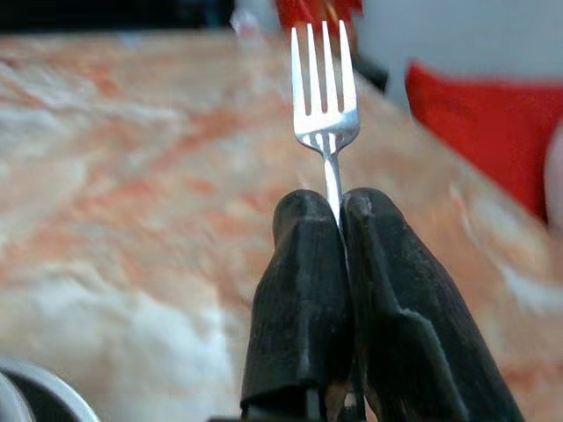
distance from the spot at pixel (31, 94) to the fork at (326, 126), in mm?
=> 476 millimetres
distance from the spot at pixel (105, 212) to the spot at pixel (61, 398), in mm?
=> 164 millimetres
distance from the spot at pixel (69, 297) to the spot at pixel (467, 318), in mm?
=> 223 millimetres
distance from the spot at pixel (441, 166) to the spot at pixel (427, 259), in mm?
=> 325 millimetres
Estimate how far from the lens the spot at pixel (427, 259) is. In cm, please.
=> 6.7 centimetres
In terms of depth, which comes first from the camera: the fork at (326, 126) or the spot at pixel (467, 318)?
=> The spot at pixel (467, 318)
